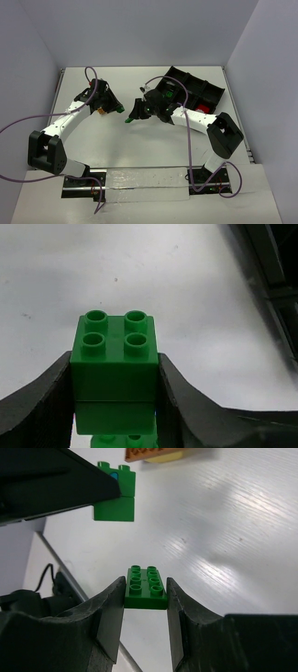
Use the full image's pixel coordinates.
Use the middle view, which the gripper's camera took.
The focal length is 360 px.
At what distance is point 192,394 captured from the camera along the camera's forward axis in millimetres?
101

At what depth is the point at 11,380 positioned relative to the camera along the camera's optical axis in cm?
28.0

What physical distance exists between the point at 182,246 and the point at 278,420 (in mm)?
174

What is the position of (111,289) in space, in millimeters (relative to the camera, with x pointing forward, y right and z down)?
(296, -31, -39)

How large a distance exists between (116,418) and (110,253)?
6.77 inches

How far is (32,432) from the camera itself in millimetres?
78

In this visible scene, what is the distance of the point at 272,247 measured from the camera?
32.3 centimetres

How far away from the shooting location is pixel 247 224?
0.305 metres

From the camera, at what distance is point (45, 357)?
28.8cm

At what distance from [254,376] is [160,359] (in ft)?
1.222

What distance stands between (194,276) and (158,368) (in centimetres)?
22.7

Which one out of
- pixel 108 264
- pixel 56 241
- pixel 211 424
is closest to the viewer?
pixel 211 424

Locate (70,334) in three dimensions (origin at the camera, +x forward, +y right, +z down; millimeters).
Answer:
(293, -65, -1)

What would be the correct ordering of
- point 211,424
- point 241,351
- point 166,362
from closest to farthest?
point 211,424, point 166,362, point 241,351

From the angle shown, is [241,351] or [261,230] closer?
[261,230]

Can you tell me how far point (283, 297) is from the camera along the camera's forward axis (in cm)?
37.2

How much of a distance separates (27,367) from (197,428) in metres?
0.234

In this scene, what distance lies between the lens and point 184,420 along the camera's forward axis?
8.2cm

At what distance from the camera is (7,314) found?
10.02 inches

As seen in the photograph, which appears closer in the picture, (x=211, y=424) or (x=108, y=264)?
(x=211, y=424)

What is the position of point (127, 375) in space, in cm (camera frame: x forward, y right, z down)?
(12.9, -0.8, 1.4)

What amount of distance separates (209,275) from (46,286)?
166mm
